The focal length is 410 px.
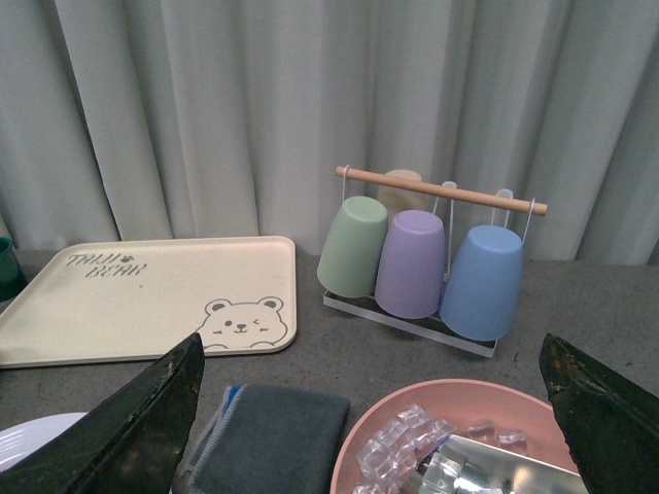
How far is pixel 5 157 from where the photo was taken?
60.8 centimetres

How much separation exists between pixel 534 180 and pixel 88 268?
28.59 inches

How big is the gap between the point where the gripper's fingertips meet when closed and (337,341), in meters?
0.42

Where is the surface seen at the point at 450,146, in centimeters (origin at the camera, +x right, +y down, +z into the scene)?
(18.5, -16.2, 62.8)

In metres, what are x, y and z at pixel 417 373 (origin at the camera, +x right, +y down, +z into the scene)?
(0.100, 0.138, 0.467)

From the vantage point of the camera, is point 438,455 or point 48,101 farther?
point 48,101

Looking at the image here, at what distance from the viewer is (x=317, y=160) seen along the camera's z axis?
2.015 feet

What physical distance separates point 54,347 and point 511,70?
68.7 cm

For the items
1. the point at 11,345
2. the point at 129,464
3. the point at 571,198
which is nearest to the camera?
the point at 129,464

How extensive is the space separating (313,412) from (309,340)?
0.419 ft

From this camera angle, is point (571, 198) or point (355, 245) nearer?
point (355, 245)

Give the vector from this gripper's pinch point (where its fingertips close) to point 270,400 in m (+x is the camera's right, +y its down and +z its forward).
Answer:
(-0.067, 0.124, 0.302)

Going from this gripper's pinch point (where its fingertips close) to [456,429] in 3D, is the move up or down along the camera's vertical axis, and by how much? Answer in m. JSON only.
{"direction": "down", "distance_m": 0.123}

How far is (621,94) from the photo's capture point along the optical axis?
0.54 metres

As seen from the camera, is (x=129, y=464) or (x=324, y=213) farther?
(x=324, y=213)

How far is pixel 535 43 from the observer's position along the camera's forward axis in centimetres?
51.6

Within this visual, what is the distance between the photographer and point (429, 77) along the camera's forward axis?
1.787 ft

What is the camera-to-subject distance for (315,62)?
0.54 m

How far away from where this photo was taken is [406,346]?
0.50 m

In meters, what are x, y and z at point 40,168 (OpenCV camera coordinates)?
(-0.433, -0.125, 0.608)

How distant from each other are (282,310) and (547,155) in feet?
1.54

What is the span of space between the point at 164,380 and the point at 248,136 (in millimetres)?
581

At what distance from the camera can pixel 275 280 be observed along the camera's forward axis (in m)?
0.62

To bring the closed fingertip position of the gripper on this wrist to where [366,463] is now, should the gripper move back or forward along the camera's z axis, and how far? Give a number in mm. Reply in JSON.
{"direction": "forward", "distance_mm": 200}

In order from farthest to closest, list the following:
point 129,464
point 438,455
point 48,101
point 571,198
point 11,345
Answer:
point 571,198, point 48,101, point 11,345, point 438,455, point 129,464

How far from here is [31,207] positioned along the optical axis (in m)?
0.66

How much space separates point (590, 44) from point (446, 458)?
1.833 ft
